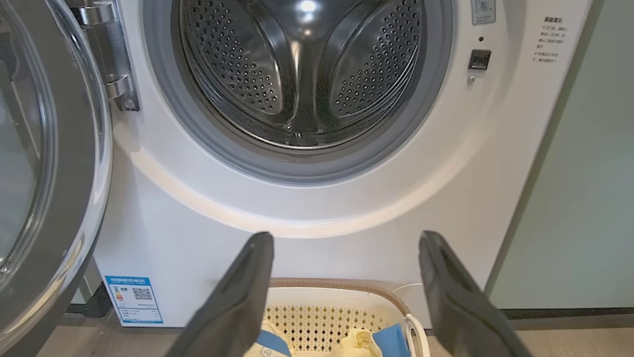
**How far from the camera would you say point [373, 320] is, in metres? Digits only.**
0.580

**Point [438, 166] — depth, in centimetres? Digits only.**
48.7

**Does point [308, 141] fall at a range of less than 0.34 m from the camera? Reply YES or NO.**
NO

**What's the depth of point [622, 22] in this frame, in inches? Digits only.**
14.7

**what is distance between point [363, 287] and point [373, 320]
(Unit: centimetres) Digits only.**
5.9

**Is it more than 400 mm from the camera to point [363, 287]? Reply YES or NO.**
YES

